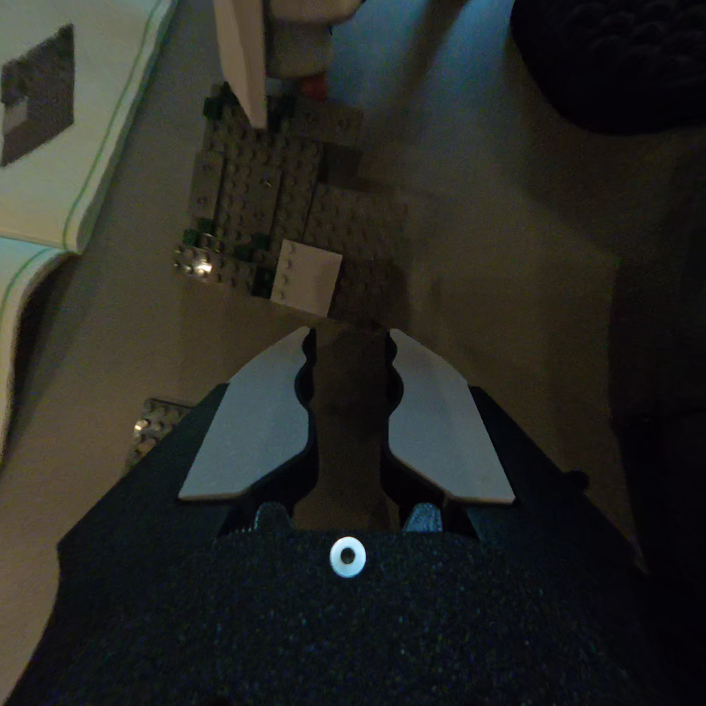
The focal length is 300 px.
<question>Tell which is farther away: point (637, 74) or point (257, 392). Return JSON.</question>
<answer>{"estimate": "point (637, 74)"}</answer>
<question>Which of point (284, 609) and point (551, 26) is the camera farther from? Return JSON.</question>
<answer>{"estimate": "point (551, 26)"}</answer>
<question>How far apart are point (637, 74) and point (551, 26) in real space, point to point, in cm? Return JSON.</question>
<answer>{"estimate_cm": 5.3}</answer>
